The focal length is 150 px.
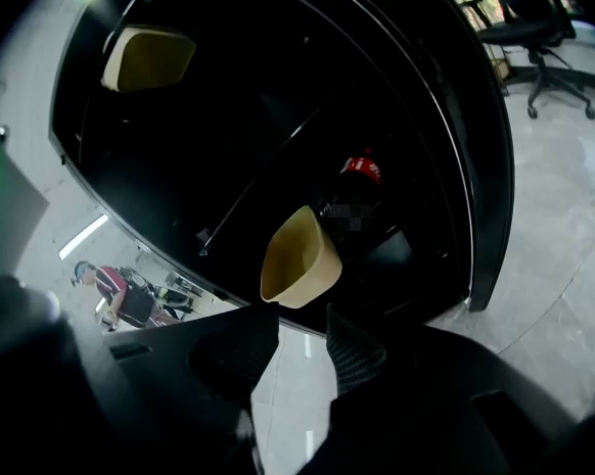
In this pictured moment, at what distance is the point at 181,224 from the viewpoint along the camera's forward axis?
0.209 meters

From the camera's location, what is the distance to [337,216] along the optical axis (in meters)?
0.162

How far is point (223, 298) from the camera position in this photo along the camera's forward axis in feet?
0.718

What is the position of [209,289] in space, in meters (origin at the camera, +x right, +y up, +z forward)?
(-0.131, -0.078, 0.208)

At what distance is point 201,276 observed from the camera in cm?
19.7

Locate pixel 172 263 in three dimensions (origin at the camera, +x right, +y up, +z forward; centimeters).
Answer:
(-17.2, -3.6, 18.0)

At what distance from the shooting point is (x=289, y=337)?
29.70 inches

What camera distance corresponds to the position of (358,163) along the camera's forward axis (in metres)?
0.177

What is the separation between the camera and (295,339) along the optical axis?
71.3 cm

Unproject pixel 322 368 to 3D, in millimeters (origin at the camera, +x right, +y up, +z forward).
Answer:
(95, -524, 511)

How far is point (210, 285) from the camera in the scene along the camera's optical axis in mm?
203

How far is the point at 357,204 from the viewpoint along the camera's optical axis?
166 millimetres
